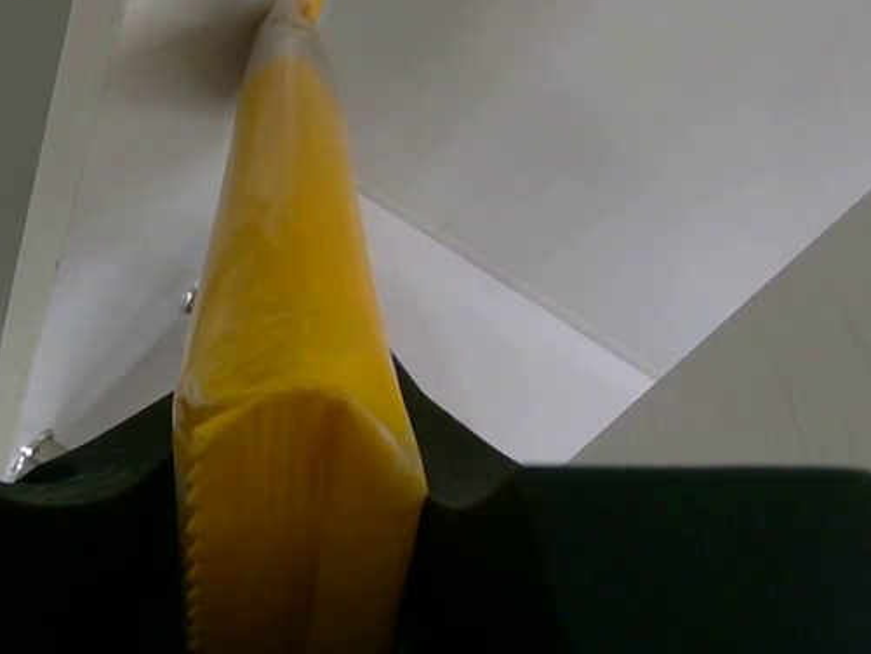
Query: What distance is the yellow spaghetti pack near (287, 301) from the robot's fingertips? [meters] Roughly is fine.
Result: Looks like 0.06m.
